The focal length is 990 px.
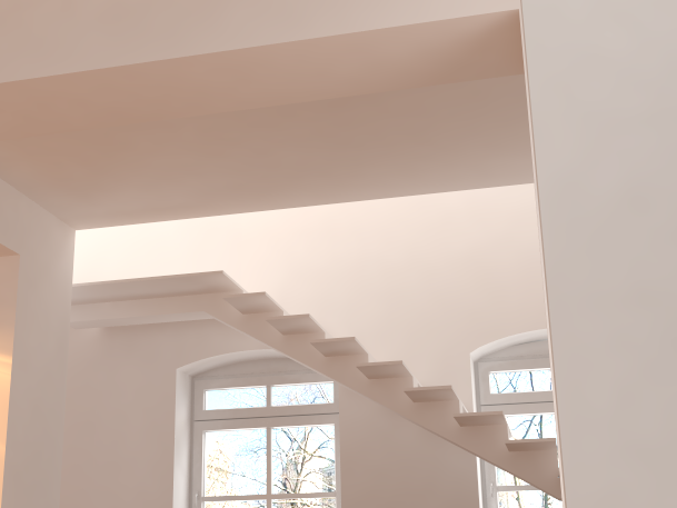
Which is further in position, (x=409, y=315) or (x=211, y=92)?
(x=409, y=315)

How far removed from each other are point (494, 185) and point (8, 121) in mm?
3118

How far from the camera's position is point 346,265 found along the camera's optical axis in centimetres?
767

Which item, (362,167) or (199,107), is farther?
(362,167)

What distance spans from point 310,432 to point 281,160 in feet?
14.1

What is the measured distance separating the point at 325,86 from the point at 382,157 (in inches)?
68.3

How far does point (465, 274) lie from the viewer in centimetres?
744

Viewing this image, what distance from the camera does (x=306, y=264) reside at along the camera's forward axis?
775 cm

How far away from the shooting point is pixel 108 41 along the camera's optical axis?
395 cm

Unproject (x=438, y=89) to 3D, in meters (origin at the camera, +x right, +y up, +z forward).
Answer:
(0.51, 0.83, 5.02)

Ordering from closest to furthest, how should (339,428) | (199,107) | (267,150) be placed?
(199,107)
(267,150)
(339,428)

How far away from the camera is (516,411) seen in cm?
738

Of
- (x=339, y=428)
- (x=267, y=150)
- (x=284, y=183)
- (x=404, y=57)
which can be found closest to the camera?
(x=404, y=57)

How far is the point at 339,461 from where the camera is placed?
755cm

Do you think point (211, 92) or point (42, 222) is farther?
point (42, 222)

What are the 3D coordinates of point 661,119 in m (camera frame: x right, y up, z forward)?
(0.26, 0.11, 0.80)

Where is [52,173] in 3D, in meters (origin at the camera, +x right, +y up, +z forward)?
(-1.73, 0.48, 5.92)

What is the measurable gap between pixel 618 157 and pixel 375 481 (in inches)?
258

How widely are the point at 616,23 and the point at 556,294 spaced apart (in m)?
0.24

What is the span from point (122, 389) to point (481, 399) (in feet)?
9.22

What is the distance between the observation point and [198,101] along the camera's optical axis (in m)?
4.21

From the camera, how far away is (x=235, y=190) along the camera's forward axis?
246 inches

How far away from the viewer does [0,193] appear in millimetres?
5946
